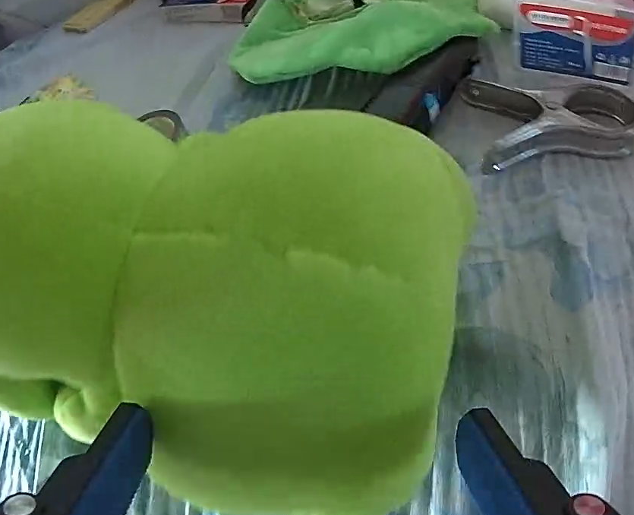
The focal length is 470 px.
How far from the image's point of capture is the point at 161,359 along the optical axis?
117 millimetres

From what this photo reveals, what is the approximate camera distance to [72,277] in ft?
0.395

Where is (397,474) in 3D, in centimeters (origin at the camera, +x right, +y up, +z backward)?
(2.3, -6.0, -11.9)

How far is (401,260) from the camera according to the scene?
0.373 ft

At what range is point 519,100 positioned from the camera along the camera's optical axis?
238 mm

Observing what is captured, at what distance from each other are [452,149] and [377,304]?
0.161 m

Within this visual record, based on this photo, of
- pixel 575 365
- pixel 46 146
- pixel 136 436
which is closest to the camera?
pixel 136 436

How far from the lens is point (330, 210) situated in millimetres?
114

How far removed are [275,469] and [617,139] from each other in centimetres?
23.4

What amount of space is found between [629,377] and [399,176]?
0.131 m

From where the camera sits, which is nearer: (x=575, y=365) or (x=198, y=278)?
(x=198, y=278)

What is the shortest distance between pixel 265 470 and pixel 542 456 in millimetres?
104

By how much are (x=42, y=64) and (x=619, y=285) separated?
2.112ft

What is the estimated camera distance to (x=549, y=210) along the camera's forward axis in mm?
208

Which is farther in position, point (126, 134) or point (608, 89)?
point (608, 89)

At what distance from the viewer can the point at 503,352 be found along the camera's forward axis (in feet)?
0.578

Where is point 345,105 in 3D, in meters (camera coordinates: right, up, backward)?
(0.018, 0.095, -0.283)

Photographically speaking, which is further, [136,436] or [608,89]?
[608,89]

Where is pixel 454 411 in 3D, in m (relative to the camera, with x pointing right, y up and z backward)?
(0.053, -0.058, -0.167)

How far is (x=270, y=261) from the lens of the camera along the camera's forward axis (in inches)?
4.43

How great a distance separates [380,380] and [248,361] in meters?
0.033

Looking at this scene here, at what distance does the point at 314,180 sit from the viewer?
11.7 cm

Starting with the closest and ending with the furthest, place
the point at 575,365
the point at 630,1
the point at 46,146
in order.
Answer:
the point at 46,146, the point at 575,365, the point at 630,1
